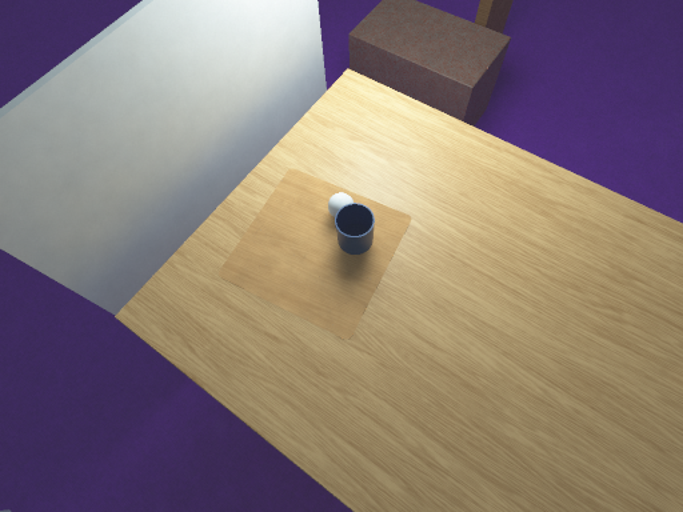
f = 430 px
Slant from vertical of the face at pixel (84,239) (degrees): 0
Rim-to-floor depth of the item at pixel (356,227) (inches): 4.0
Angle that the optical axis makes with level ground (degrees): 64
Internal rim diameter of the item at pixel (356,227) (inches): 3.7
